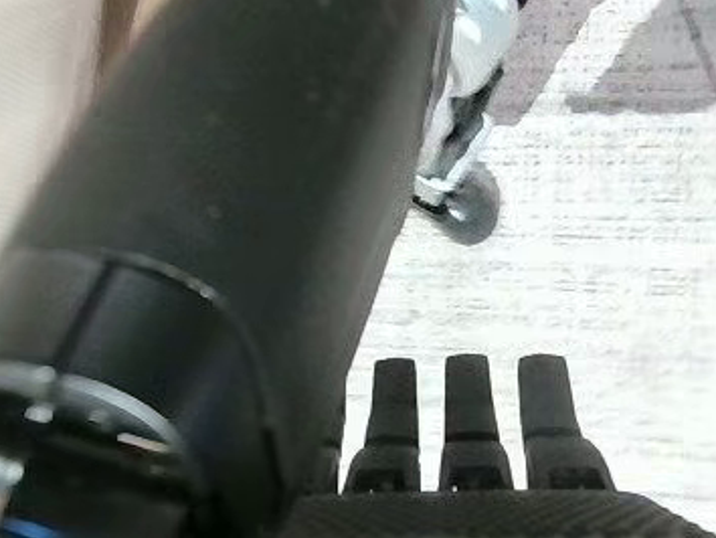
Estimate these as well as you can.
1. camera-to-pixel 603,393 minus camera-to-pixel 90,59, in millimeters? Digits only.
132
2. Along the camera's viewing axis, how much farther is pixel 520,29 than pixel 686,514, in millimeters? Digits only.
81
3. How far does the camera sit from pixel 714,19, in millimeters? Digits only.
578
